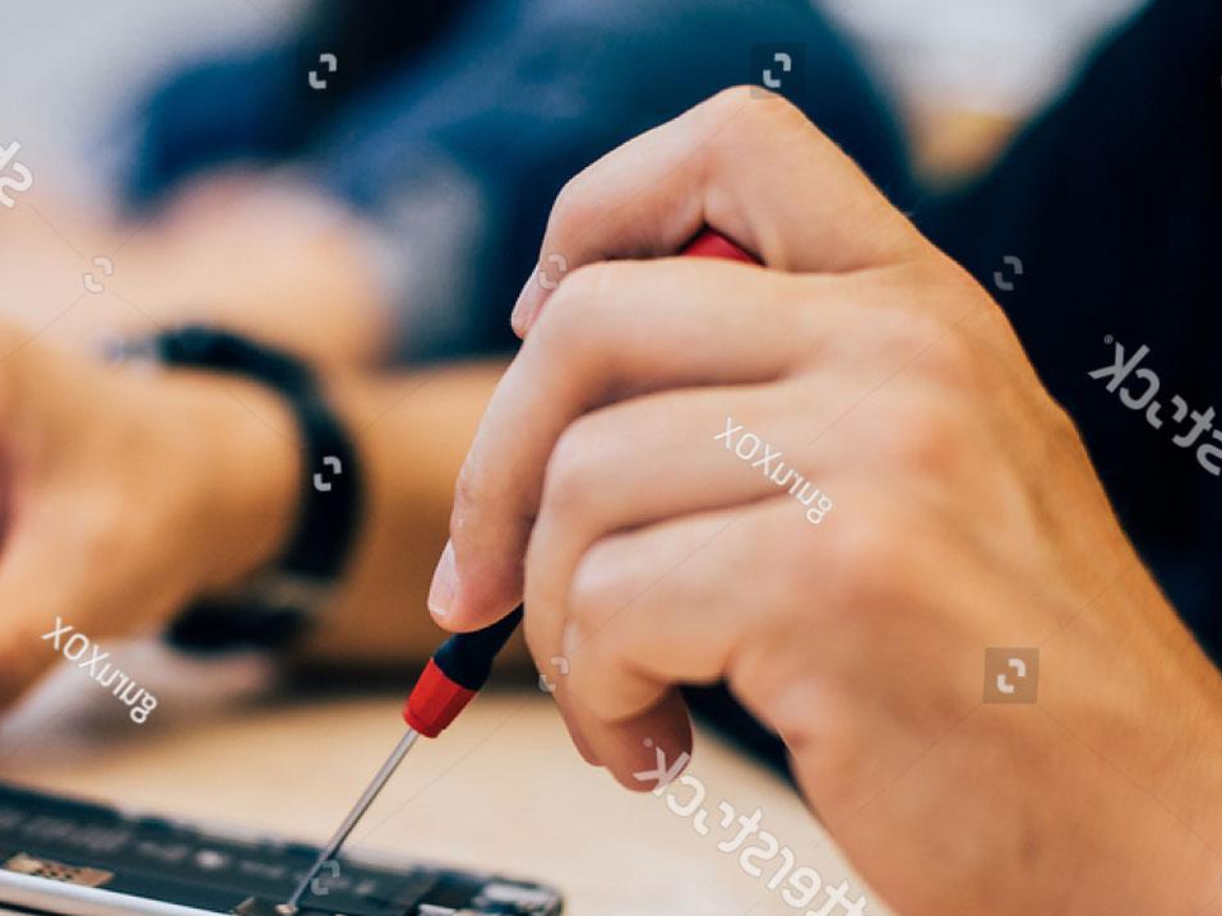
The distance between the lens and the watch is 47.1 centimeters.
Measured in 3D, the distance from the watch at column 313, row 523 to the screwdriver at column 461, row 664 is 21.0 centimeters.
